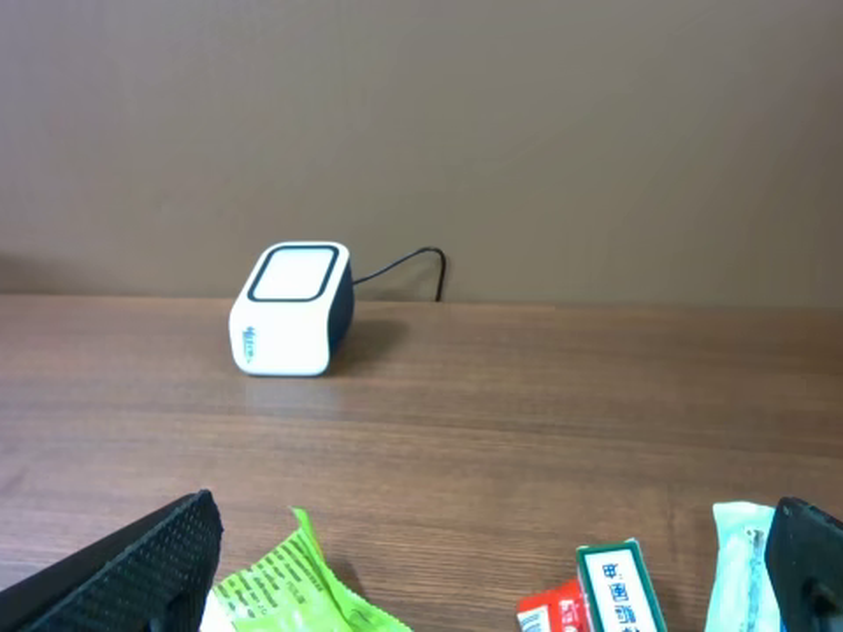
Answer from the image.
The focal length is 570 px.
Please tell me how far I should go up or down in the end effector's frame to center on the green bag seen at x=285, y=596. Give it in cm. Count up as positive.
-16.0
Looking at the image, does the green bag seen at x=285, y=596 sit to the right of the end effector? Yes or no?
no
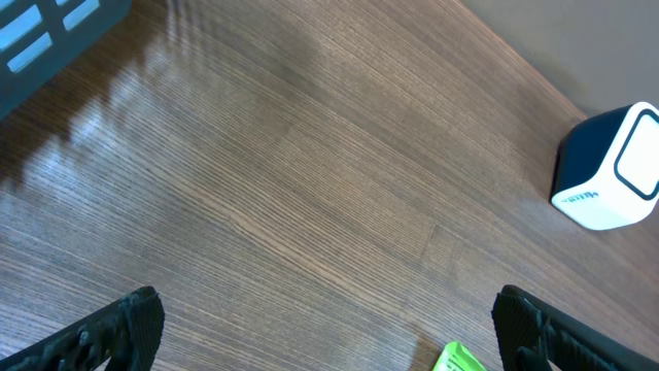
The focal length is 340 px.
Please tell me how far I should go up or down in the end effector's frame to center on the green packet seen at x=456, y=355. Give it in cm. Count up as positive.
-17.7
Looking at the image, does the green packet seen at x=456, y=355 sit to the right of the end effector? Yes or no?
yes
